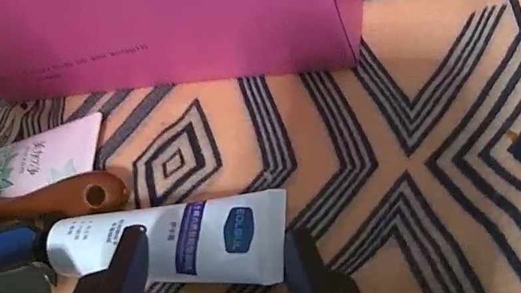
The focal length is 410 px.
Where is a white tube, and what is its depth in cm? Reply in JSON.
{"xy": [230, 240], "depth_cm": 12.6}
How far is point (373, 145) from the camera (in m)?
0.14
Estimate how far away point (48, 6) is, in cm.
18.5
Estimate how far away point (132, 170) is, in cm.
19.9
